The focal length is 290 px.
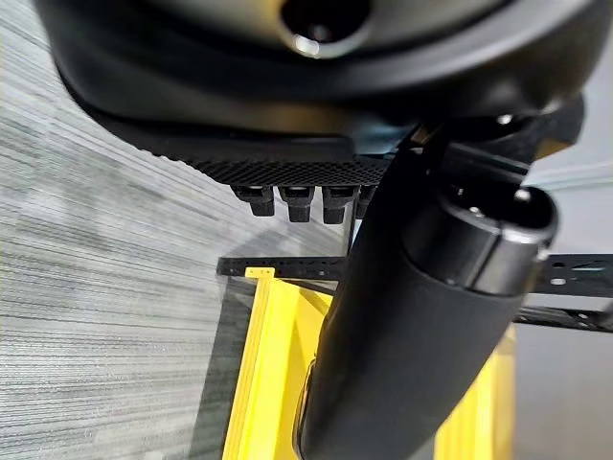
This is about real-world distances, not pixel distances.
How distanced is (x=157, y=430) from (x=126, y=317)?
25.8 cm

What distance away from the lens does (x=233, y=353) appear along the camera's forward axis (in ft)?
2.494

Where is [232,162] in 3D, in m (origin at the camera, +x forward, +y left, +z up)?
(0.075, 0.023, 0.021)

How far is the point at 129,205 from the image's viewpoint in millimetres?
574

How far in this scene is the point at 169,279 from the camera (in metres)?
0.635

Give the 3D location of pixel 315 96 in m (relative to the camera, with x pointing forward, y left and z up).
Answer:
(0.048, 0.001, 0.024)

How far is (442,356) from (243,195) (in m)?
0.105

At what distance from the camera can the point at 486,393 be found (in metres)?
0.358

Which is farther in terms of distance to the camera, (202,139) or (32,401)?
(32,401)

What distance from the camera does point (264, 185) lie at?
104mm

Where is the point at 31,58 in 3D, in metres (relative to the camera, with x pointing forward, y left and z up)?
(0.453, 0.468, 0.295)

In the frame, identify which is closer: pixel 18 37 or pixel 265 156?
pixel 265 156

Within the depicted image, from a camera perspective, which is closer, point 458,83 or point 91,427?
point 458,83

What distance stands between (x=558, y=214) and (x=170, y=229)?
0.687 m

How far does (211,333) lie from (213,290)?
10.6 centimetres

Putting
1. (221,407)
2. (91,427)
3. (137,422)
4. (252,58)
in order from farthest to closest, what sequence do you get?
(221,407) → (137,422) → (91,427) → (252,58)

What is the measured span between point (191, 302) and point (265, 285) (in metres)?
0.198

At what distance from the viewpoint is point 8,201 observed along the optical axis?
448 mm

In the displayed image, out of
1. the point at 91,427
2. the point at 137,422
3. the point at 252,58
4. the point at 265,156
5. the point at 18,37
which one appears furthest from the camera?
the point at 137,422

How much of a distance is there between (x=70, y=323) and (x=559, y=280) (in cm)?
75.2

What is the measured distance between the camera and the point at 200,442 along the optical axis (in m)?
0.693

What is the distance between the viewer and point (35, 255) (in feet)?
1.558

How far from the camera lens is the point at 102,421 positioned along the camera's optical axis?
547mm
